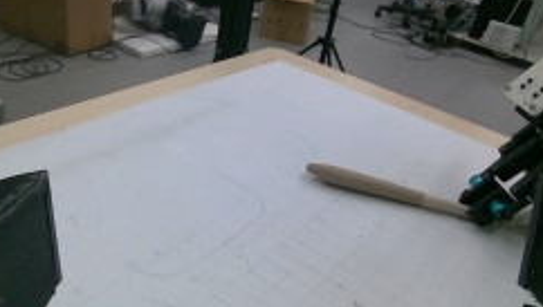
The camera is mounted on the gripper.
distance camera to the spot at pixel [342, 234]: 0.431 meters
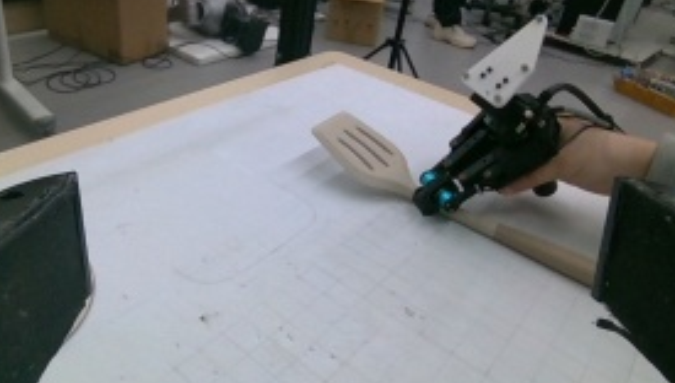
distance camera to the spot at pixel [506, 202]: 0.546 meters
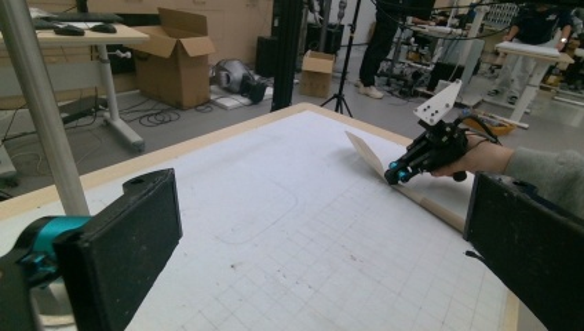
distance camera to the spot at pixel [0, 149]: 1.440 meters
